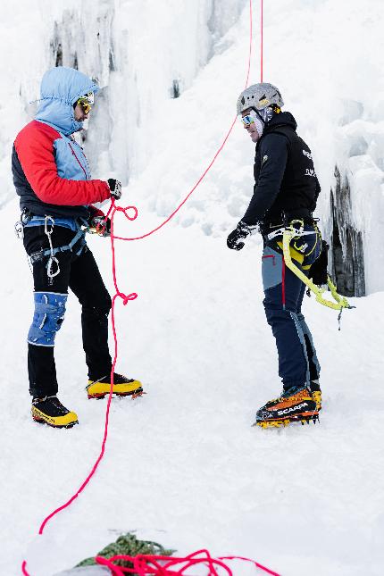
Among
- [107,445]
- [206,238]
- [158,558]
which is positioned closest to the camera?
[158,558]

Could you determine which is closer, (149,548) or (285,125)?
(149,548)

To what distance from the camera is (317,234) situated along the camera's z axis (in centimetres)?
350

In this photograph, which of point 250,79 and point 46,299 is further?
point 250,79

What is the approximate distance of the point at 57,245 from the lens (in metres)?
3.47

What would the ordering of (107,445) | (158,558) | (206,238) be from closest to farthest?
(158,558) → (107,445) → (206,238)

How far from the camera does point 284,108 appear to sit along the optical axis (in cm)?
662

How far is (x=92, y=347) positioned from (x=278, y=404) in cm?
139

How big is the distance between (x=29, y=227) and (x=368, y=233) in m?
3.76

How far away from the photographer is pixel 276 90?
3477mm

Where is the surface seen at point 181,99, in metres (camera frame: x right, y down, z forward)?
(-0.14, -2.63, 7.77)

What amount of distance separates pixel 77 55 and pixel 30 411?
6015mm

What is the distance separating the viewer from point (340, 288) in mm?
5992

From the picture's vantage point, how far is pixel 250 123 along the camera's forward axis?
3.47 m

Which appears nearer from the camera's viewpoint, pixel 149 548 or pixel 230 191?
pixel 149 548

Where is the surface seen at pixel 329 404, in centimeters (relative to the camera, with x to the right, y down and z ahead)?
(89, 76, 362)

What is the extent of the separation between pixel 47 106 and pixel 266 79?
13.6 ft

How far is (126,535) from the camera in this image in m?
2.03

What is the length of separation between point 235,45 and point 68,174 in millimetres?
5374

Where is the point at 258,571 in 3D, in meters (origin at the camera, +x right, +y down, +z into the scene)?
(0.23, 0.96, 1.89)

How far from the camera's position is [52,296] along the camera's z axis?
3.44 meters

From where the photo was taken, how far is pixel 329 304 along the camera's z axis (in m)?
3.39

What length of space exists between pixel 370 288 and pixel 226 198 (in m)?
1.98
